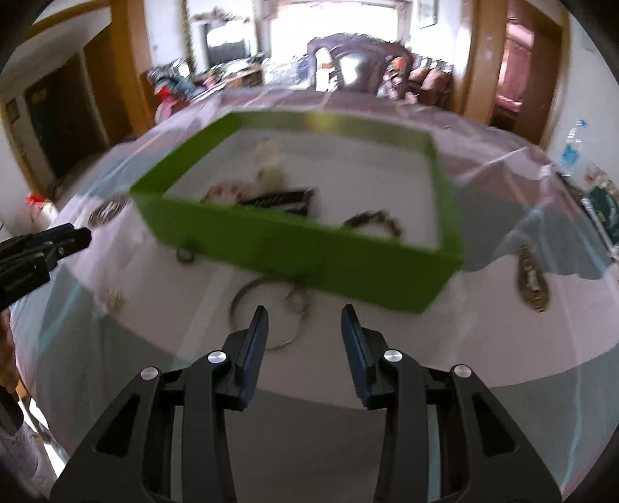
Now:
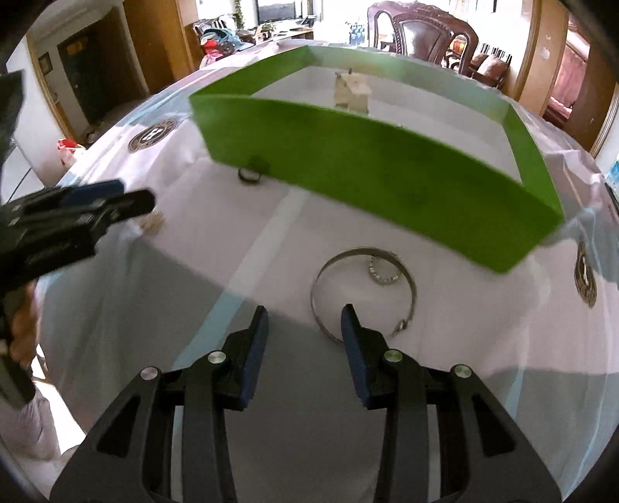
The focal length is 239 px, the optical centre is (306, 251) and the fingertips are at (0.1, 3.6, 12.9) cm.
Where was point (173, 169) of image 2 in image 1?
[126, 251]
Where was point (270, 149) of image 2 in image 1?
[199, 231]
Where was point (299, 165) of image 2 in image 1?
[224, 244]
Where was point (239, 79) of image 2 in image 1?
[170, 165]
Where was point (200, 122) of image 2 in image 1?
[140, 212]
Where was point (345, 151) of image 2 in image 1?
[257, 232]
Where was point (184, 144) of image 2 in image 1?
[133, 225]
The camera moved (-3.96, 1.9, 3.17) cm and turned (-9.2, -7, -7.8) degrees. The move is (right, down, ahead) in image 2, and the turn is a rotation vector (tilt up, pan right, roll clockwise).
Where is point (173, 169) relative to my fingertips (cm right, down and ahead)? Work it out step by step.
Same point in image 1: (126, 251)
Lens distortion: too large to triangulate
Depth by eye ≈ 19.8 cm
Right of the camera ≈ -13.1 cm
Down from the camera ≈ -8.1 cm
From the fingertips = (right, down, depth) - fingertips = (-13.1, -8.1, 19.8) - (0.1, 3.6, 12.9) = (-13.2, -11.7, 6.9) cm
Between the fingers? no
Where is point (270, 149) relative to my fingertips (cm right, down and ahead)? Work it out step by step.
Same point in image 1: (199, 231)
Lens distortion: too large to triangulate
Depth by eye ≈ 16.1 cm
Right of the camera ≈ -2.6 cm
Down from the camera ≈ -7.4 cm
From the fingertips = (right, down, depth) - fingertips = (-2.6, -7.4, 16.1) - (0.1, 3.6, 12.9) = (-2.7, -11.0, 3.2) cm
Between the fingers? no
